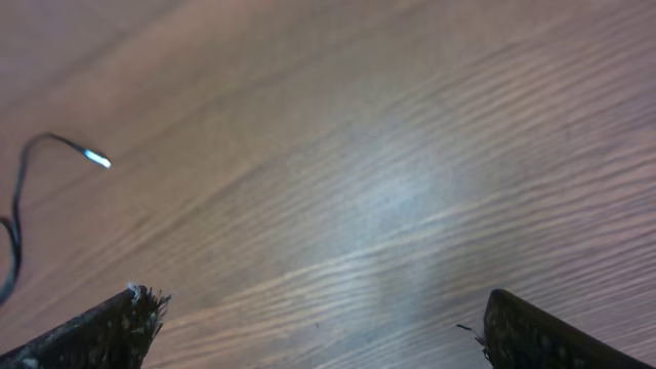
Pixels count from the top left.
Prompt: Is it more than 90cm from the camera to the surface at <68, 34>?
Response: Nope.

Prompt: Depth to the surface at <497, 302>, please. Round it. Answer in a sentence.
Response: In this image, the depth of the surface at <497, 302> is roughly 9cm.

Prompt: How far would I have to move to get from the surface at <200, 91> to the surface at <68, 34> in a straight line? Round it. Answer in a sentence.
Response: As the crow flies, the surface at <200, 91> to the surface at <68, 34> is 20cm.

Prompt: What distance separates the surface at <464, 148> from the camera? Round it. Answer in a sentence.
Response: From the look of it, the surface at <464, 148> is 30cm from the camera.

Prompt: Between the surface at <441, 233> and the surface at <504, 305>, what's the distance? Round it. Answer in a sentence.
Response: The distance separating the surface at <441, 233> and the surface at <504, 305> is roughly 22cm.

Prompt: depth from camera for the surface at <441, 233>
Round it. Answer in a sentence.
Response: The surface at <441, 233> lies at roughly 30cm from the camera.

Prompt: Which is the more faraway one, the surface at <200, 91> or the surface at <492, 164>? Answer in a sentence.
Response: Seen from the camera, of the surface at <200, 91> and the surface at <492, 164> the further one is the surface at <200, 91>.

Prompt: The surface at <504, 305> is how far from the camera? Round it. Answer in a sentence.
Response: The z-distance from the camera to the surface at <504, 305> is 9cm.

